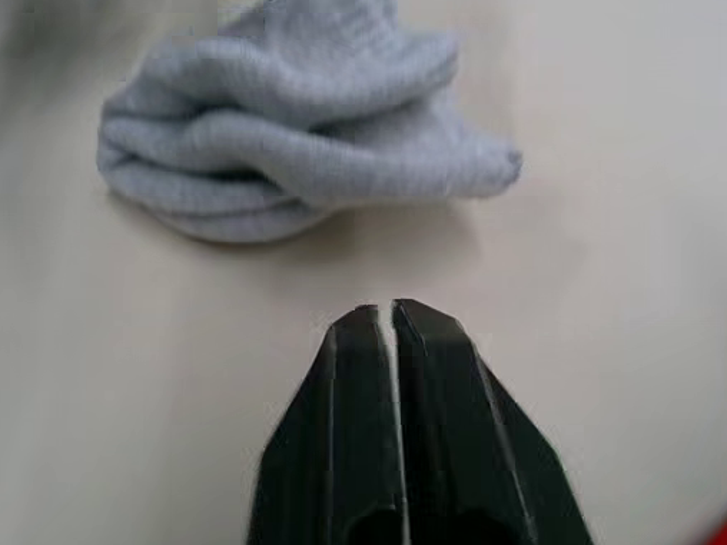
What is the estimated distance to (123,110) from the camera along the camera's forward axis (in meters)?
0.179

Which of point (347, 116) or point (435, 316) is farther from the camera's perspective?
point (347, 116)

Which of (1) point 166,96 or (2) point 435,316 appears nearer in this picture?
(2) point 435,316

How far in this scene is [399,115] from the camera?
15.2cm

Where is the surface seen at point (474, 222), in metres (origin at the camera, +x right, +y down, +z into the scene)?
(0.035, -0.016, 0.179)

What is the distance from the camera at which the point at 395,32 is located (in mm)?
155

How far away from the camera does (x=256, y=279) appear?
0.173 meters

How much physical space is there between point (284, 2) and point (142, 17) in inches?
5.86

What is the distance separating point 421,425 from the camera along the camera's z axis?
0.069 m

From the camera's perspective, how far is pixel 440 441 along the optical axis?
64 mm

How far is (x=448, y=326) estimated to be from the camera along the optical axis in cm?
8.1

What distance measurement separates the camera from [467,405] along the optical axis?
67 mm

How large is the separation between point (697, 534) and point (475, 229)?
96 millimetres

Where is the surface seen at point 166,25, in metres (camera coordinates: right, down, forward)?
(-0.094, -0.119, 0.264)

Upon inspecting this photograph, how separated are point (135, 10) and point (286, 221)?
0.589ft

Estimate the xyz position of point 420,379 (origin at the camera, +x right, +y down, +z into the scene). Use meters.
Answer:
(0.007, 0.014, 0.073)

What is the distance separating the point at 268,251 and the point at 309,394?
0.369ft

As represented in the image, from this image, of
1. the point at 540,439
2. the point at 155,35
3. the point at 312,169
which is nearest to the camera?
the point at 540,439

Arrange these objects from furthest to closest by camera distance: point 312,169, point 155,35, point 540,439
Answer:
point 155,35 > point 312,169 > point 540,439

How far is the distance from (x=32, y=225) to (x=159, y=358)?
0.080 meters

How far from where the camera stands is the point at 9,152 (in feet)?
0.719

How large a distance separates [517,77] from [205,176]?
0.409ft
